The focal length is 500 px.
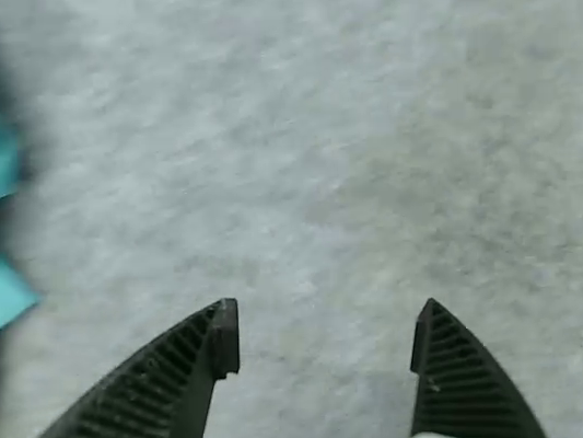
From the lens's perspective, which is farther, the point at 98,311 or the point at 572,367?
the point at 572,367

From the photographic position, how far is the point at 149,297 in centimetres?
21.4

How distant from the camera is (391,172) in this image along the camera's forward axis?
0.741ft

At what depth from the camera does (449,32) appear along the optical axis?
22.4cm

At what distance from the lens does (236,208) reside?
0.216m

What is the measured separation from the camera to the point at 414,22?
0.727 feet

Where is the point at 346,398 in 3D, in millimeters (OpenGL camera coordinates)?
(25, -82, -231)

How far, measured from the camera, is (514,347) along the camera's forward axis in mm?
244

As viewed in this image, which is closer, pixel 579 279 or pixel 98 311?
pixel 98 311

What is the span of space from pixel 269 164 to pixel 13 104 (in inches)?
4.26

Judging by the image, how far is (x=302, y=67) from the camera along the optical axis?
216mm

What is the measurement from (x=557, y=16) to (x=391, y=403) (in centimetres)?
19.1

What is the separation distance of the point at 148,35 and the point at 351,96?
0.090m

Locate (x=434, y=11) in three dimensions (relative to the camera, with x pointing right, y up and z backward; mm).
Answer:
(62, 90, -223)

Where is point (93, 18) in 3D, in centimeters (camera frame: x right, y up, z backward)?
(-8.1, 8.2, -20.1)

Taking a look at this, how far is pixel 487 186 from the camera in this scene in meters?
0.234

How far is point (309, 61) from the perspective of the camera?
0.708 ft

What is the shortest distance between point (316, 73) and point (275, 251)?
0.260ft

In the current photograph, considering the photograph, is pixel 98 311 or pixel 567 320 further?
pixel 567 320

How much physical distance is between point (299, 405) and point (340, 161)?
0.368ft

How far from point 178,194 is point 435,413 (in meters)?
0.150
